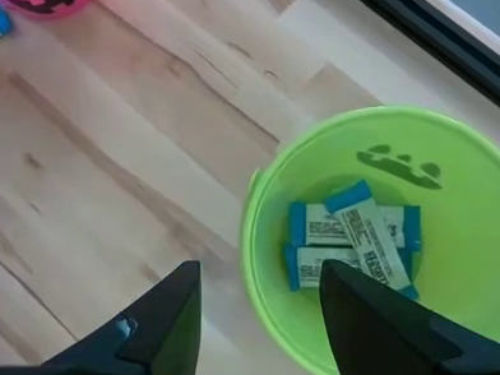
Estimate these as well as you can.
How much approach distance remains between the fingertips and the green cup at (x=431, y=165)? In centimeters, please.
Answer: It's 14.8 centimeters.
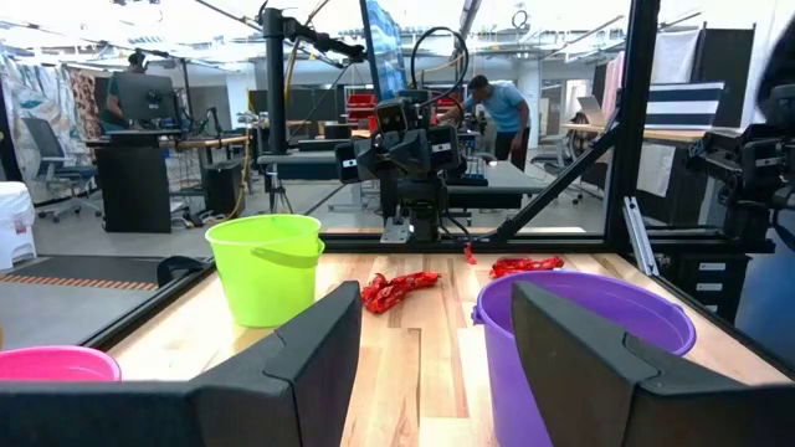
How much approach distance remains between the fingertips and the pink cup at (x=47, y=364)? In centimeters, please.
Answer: It's 10.9 centimeters.
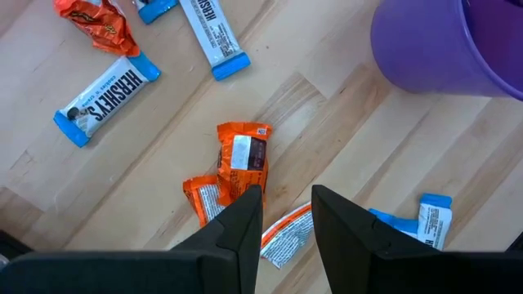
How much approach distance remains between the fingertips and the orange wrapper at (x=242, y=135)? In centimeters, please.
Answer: It's 12.3 centimeters.
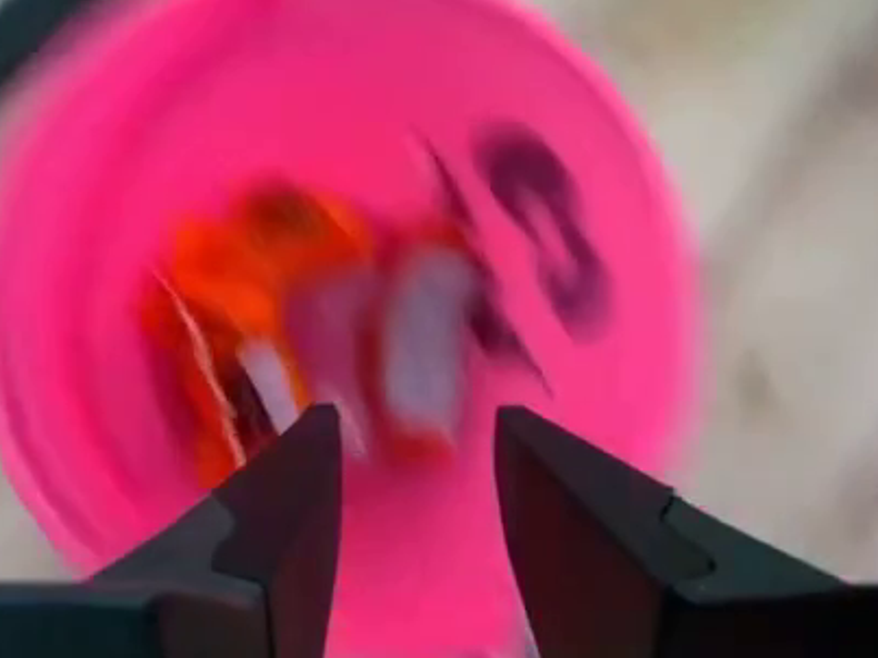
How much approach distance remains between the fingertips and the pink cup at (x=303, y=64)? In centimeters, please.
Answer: It's 8.7 centimeters.
